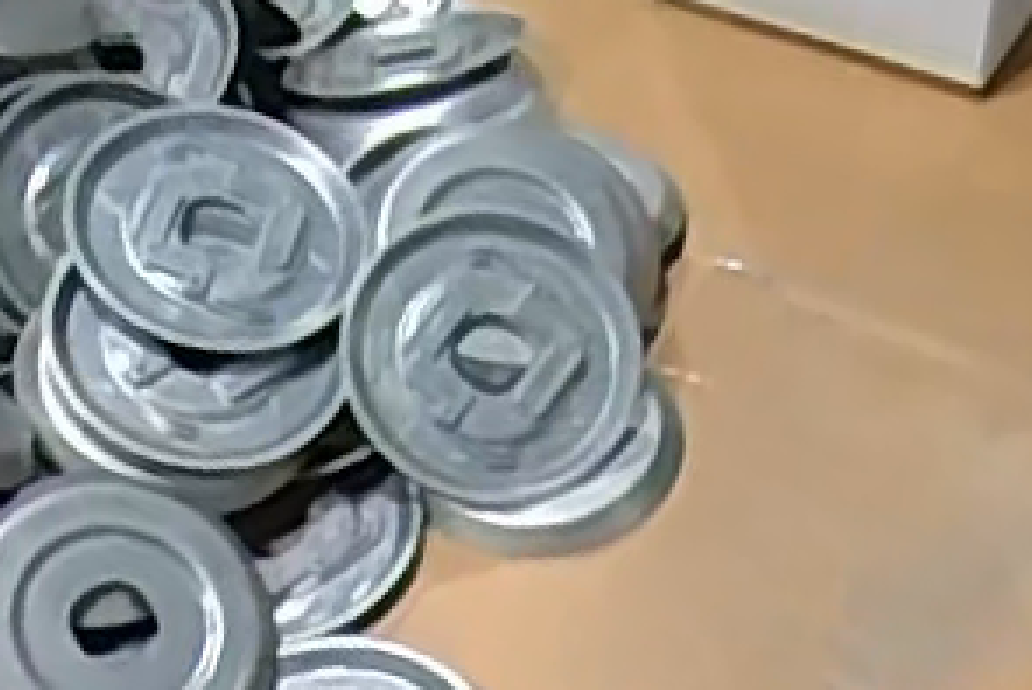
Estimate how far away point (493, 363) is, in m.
0.59
